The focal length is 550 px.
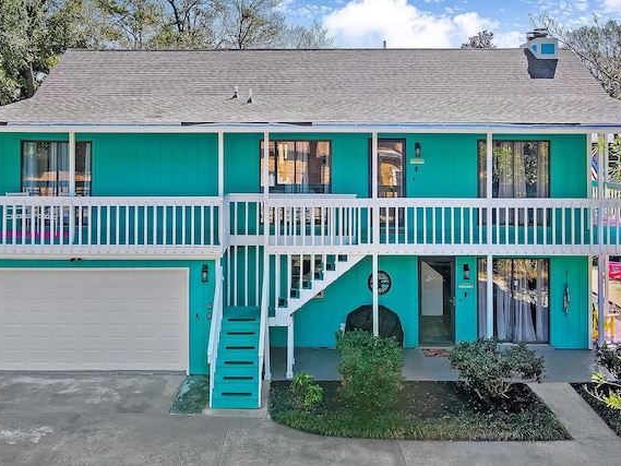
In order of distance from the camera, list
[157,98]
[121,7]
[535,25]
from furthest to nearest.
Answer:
1. [121,7]
2. [157,98]
3. [535,25]

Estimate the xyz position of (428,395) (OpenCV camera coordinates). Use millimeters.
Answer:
(1876, 2591, 8737)

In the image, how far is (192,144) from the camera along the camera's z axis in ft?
36.5

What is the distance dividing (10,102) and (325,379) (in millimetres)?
18606

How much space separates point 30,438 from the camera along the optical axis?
722 cm

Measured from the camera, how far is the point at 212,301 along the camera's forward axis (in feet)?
32.2

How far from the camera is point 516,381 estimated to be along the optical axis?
9296mm

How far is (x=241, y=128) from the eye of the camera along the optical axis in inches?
378

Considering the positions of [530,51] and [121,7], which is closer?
[530,51]

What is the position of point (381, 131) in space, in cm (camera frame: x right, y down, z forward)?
(127, -182, 980)

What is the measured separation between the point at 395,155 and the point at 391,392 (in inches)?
215

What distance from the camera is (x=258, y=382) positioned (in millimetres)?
8573

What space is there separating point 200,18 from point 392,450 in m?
25.9

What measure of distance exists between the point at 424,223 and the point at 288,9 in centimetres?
2234

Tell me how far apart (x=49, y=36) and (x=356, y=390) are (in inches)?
807

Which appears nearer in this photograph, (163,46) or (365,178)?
(365,178)

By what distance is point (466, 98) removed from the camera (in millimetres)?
11880

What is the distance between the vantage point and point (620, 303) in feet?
51.1

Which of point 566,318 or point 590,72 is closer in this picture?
point 566,318

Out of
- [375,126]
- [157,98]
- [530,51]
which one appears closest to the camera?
[375,126]

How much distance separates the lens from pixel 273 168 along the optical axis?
11317 millimetres

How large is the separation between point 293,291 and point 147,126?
410cm

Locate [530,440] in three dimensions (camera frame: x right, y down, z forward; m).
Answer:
(2.94, 2.77, 7.34)
